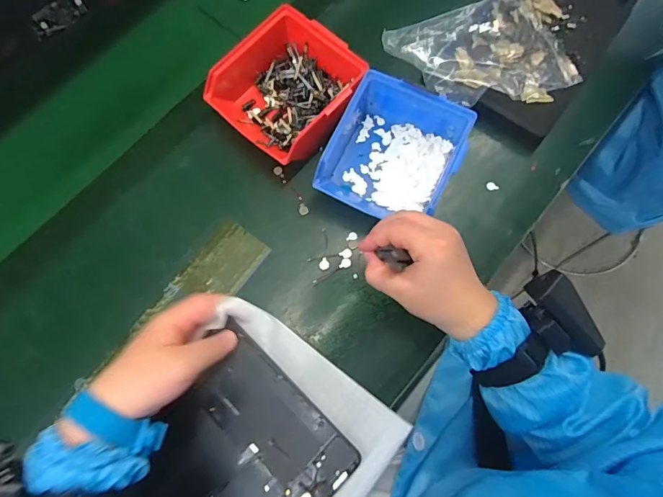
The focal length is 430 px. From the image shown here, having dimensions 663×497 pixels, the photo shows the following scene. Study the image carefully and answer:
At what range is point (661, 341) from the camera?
1.08m

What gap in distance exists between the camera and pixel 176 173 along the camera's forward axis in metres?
0.47

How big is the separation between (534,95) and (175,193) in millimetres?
417

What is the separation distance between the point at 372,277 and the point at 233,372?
136 millimetres

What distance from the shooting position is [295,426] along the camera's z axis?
0.33 metres

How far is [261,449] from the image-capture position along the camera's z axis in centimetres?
33.4

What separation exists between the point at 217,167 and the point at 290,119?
97 mm

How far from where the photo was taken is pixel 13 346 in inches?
16.73

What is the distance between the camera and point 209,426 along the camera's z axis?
345 mm

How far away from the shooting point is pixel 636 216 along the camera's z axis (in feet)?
2.62

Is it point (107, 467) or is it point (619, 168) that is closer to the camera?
point (107, 467)

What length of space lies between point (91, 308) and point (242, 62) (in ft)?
1.01

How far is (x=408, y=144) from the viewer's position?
48.0 cm

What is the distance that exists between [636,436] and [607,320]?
3.094ft

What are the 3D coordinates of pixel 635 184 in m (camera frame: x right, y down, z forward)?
(0.513, -0.108, 0.728)

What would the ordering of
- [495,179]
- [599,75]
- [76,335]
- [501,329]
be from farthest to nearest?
[599,75] → [495,179] → [76,335] → [501,329]

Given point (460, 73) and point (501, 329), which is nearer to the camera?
point (501, 329)

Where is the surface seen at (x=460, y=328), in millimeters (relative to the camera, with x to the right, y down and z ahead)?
(104, 64, 346)

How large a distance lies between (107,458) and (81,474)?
0.053 feet

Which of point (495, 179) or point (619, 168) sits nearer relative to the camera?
point (495, 179)

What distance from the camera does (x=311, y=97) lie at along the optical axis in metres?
0.48

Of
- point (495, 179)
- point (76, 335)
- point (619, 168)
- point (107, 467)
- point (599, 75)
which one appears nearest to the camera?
point (107, 467)

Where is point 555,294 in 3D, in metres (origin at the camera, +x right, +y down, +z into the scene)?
(0.173, 0.036, 0.332)
